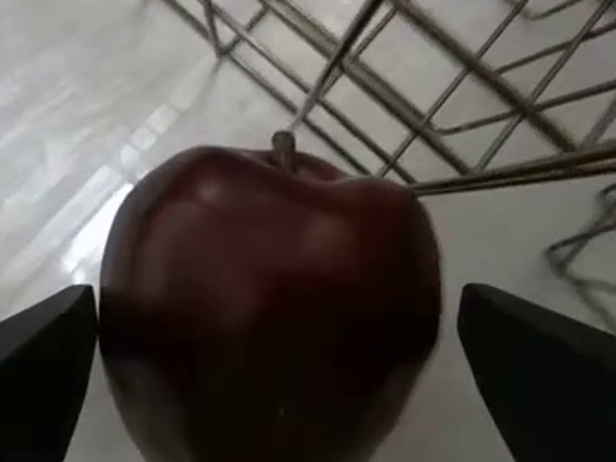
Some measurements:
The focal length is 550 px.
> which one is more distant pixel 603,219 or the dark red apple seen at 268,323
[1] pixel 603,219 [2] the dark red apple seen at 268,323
1
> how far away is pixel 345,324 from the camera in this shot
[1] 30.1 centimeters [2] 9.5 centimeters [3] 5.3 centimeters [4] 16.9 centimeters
2
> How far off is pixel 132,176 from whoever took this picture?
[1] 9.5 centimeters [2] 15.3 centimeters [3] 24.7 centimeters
2
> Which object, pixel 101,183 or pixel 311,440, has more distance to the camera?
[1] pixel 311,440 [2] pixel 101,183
2
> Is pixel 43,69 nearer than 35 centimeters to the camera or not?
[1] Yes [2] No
1
